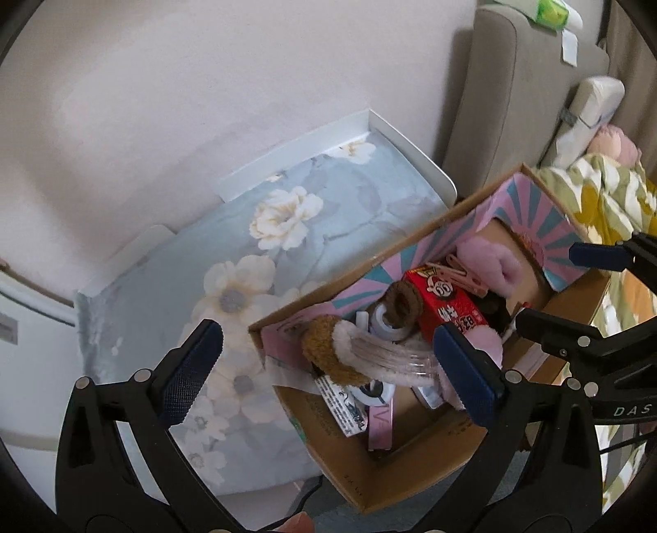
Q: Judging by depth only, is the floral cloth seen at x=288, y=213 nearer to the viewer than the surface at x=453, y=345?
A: No.
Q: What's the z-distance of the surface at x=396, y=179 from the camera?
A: 36.6 centimetres.
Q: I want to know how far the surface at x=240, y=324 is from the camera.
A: 30.6 centimetres.
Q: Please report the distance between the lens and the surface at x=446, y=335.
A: 9.7 centimetres.
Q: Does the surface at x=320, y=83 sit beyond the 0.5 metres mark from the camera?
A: No.
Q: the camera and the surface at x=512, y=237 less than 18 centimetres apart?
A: No.
